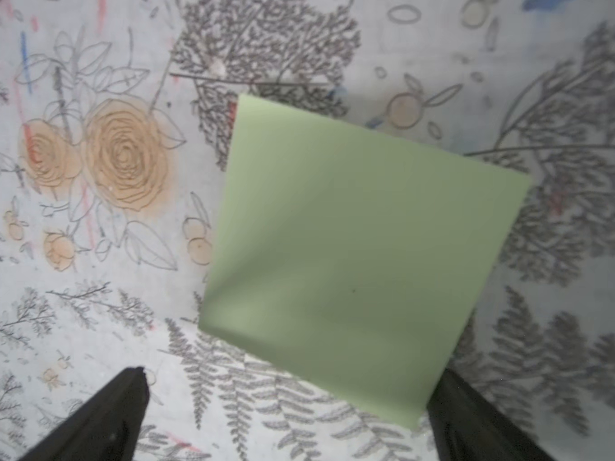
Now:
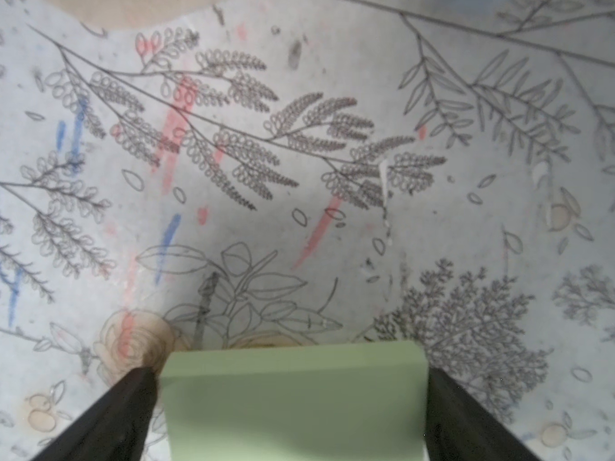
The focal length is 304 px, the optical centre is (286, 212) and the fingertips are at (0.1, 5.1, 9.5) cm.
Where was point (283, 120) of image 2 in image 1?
out of view
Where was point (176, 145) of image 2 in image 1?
out of view
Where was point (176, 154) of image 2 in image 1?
out of view
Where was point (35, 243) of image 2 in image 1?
out of view
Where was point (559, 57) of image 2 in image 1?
out of view
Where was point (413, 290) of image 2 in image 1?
[188, 5]
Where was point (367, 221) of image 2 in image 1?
out of view
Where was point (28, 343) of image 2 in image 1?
out of view
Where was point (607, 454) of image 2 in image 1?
[493, 112]
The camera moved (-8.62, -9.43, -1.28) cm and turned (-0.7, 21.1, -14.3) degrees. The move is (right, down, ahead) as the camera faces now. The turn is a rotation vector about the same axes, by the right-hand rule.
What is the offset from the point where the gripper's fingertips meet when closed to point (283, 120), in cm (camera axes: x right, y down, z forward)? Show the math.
Match in image 1: out of view, so can't triangulate
Depth by eye ≈ 8.3 cm
Right of the camera ≈ -0.1 cm
Down from the camera ≈ -2.3 cm
From the fingertips = (right, down, depth) - fingertips = (-0.1, -2.3, 8.3) - (0.1, 5.1, 9.5) = (-0.2, -7.4, -1.2) cm
Between the fingers? no
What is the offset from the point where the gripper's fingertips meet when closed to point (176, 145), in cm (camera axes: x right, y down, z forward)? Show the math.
Match in image 1: out of view, so can't triangulate
Depth by eye ≈ 8.4 cm
Right of the camera = (x - centre x) * depth / focal length = (176 - 286) * 8.4 / 304 = -3.0 cm
Down from the camera = (y - centre y) * depth / focal length = (145 - 212) * 8.4 / 304 = -1.9 cm
From the fingertips = (right, down, depth) - fingertips = (-3.0, -1.9, 8.4) - (0.1, 5.1, 9.5) = (-3.1, -7.0, -1.1) cm
Between the fingers? no
